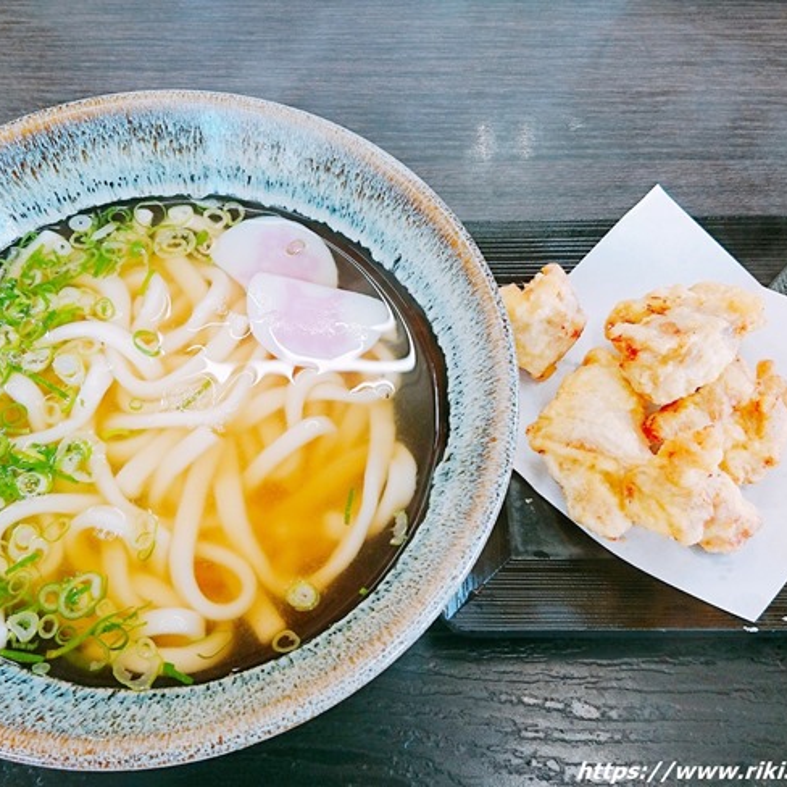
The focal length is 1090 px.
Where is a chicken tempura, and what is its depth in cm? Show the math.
Location: (681, 336)
Opposite edges: (621, 362), (762, 302)
Span in pixels = √((762 - 621)² + (362 - 302)²) = 153 px
Actual span ≈ 5.3 cm
Distance = focal length · actual span / span in pixels = 1090 · 5.3 / 153 = 37.8 cm
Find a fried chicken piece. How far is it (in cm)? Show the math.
Location: (592, 441)
Opposite edges: (591, 350), (595, 532)
Span in pixels = √((595 - 591)² + (532 - 350)²) = 182 px
Actual span ≈ 6.2 cm
Distance = focal length · actual span / span in pixels = 1090 · 6.2 / 182 = 37.1 cm
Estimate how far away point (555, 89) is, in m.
0.501
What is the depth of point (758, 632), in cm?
35.4
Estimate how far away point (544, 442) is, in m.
0.376
